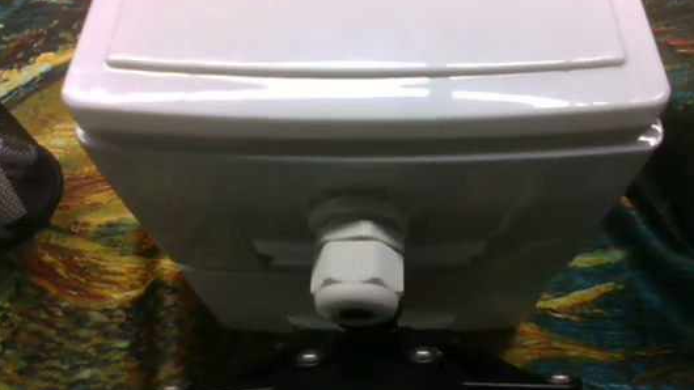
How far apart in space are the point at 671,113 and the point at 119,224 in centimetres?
32.8

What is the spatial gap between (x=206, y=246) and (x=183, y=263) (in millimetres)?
25

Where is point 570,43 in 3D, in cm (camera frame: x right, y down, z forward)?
(6.4, -4.4, 16.7)

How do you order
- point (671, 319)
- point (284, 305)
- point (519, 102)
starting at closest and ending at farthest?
point (519, 102) → point (284, 305) → point (671, 319)

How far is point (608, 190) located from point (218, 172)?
12.0cm

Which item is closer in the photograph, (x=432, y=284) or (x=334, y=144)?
(x=334, y=144)

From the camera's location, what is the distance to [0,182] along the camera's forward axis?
35.7 centimetres

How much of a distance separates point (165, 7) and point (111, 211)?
8.98 inches

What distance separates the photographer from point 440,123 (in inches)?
6.33

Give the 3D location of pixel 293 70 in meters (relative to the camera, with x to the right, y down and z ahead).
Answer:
(-0.015, -0.035, 0.167)

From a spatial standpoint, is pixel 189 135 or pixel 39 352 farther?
pixel 39 352

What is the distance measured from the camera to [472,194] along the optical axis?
7.09 inches

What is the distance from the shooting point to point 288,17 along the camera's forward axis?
0.176 metres

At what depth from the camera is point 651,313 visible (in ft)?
1.063

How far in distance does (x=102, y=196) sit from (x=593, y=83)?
31.6 cm

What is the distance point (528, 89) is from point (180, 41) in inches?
3.97

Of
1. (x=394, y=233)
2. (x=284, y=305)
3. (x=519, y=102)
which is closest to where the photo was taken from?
(x=519, y=102)

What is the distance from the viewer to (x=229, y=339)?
0.332 meters

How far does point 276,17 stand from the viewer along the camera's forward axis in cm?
17.6

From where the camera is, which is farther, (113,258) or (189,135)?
(113,258)

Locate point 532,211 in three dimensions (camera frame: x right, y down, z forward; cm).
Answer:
(6.1, 0.5, 19.2)

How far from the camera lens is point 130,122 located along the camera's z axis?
0.168 meters

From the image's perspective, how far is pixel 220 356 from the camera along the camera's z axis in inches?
12.87
